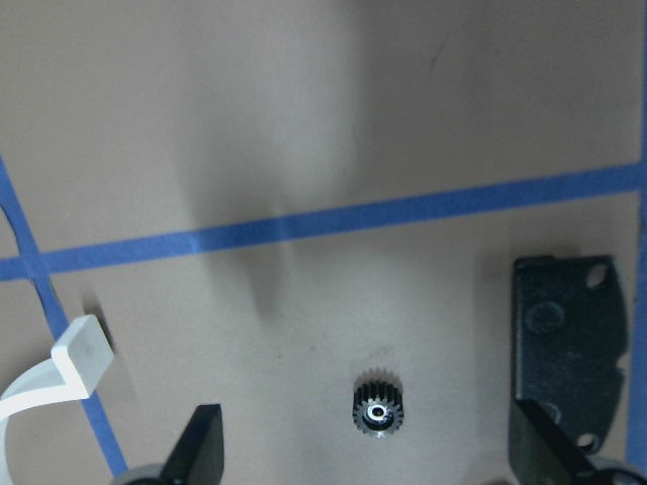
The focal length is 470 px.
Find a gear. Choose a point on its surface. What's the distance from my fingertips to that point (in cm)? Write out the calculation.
Where the fingertips would meet: at (362, 412), depth ≈ 16.0 cm
Gear: at (378, 411), depth ≈ 19.9 cm
Forward = object depth − fingertip depth = 19.9 − 16.0 = 3.9 cm
Right of the fingertips ≈ 1.0 cm
Down from the fingertips ≈ 1.4 cm
Distance = √(forward² + right² + down²) = √(3.9² + 1.0² + 1.4²) = 4.3 cm
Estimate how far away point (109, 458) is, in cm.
23.1
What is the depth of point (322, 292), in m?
0.190
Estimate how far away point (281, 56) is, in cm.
16.0
